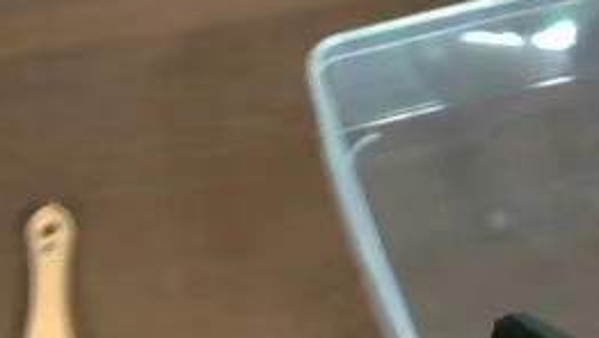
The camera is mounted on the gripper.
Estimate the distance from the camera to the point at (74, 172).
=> 48 cm.
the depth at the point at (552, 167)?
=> 50 cm.
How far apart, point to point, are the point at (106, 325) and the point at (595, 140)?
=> 32 cm.
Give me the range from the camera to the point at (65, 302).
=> 44 cm.
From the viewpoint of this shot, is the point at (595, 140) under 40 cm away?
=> No.
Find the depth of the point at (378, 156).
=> 49 cm.
